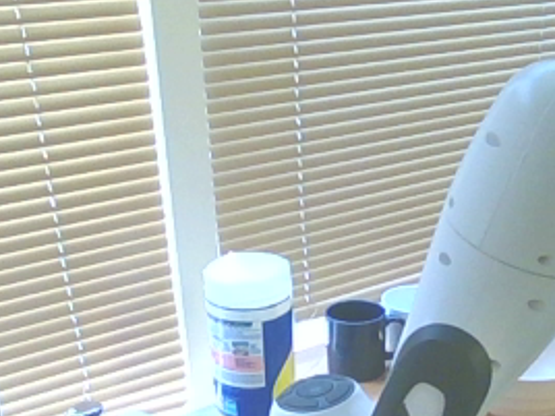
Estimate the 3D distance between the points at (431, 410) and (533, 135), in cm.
18.1
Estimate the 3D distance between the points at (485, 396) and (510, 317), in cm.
5.3
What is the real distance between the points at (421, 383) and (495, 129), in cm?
16.4
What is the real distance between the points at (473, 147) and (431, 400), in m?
0.16
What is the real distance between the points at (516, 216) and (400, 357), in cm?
11.6
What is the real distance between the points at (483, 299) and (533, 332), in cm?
3.9
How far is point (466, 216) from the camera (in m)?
0.51
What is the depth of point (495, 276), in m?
0.51
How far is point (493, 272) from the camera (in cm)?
51.0
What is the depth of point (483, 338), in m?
0.52
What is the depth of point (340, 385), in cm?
70.0
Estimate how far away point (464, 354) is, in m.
0.51
